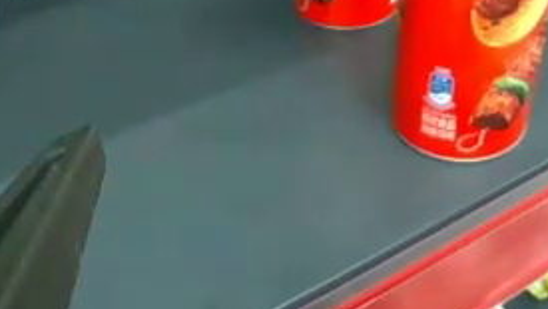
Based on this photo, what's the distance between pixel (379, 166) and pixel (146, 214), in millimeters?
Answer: roughly 110 mm
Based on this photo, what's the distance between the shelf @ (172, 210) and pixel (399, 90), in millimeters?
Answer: roughly 119 mm
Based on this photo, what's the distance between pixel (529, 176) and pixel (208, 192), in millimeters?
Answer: roughly 149 mm
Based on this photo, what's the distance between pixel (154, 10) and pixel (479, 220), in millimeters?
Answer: roughly 258 mm
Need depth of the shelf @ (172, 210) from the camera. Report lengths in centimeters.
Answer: Its depth is about 30.3 cm.
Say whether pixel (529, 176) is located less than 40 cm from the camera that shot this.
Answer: Yes.
